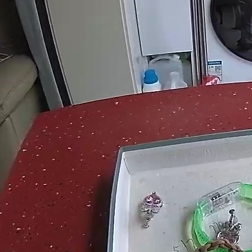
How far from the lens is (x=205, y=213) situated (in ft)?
0.764

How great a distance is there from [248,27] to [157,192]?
108.9 centimetres

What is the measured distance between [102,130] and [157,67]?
0.976 meters

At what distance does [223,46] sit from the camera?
1201mm

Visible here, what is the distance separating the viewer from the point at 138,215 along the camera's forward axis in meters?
0.258

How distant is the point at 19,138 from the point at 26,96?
162 mm

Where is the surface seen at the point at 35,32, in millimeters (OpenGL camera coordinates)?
(-342, 338, -1005)

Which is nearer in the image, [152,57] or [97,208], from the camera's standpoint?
[97,208]

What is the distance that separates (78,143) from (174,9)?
98.9 cm

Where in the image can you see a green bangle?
(238, 221)

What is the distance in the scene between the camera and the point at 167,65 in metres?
1.312

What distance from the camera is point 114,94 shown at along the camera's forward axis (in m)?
1.108

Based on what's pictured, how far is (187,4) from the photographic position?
1171mm

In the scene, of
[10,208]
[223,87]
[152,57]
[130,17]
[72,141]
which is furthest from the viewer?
[152,57]

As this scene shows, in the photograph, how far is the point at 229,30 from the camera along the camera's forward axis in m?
1.154

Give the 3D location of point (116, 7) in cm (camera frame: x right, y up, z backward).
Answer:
(-5.1, 38.4, -91.7)

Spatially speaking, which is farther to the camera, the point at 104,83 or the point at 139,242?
the point at 104,83

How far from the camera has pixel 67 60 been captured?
3.429 feet

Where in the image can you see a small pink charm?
[152, 207]
